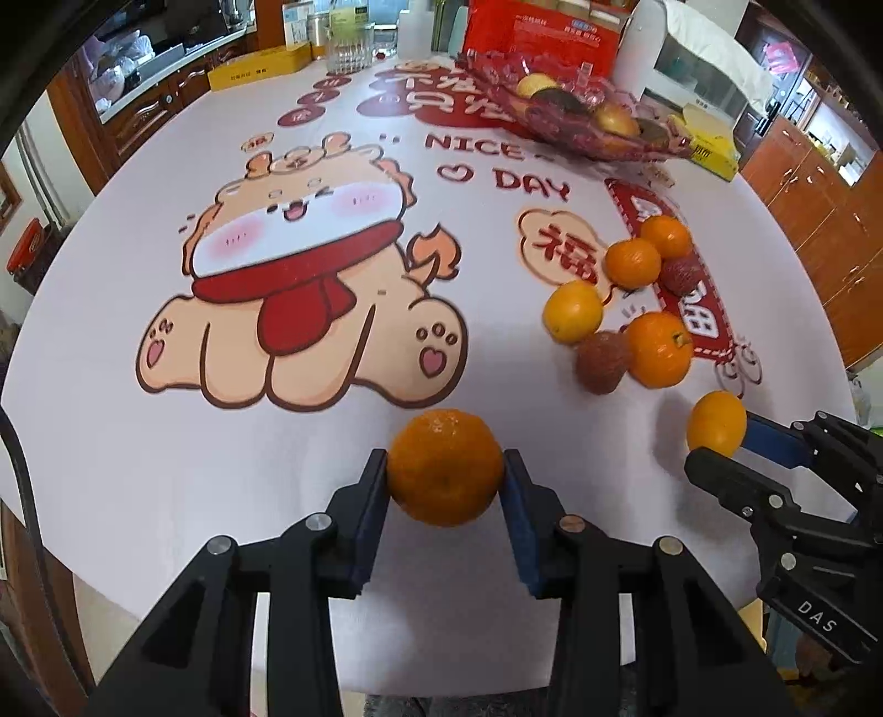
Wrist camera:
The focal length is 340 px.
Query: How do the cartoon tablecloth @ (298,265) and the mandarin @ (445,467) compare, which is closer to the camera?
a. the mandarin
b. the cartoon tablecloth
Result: a.
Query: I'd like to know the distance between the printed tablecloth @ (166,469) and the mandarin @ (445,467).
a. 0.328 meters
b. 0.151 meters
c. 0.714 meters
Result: b.
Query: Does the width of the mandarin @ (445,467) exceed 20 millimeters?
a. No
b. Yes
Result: b.
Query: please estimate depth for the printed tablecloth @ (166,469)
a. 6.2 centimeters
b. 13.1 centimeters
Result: b.
